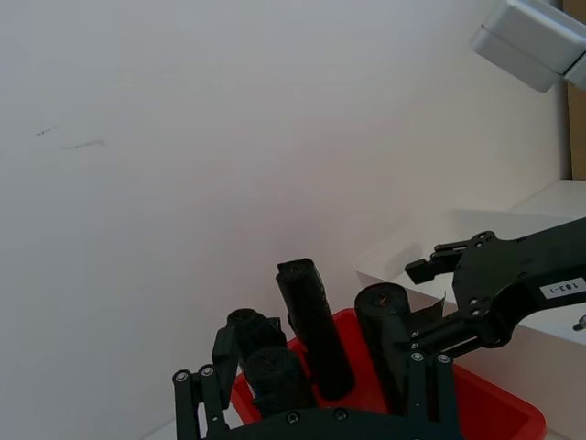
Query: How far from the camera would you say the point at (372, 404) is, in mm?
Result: 388 millimeters
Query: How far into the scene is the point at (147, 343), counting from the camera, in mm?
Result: 427 millimeters
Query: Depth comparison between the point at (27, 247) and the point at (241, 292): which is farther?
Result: the point at (241, 292)
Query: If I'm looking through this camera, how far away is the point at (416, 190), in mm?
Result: 601 millimeters
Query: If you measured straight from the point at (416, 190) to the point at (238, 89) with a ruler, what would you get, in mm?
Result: 334 millimeters
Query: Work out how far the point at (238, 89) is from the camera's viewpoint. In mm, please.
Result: 444 millimeters
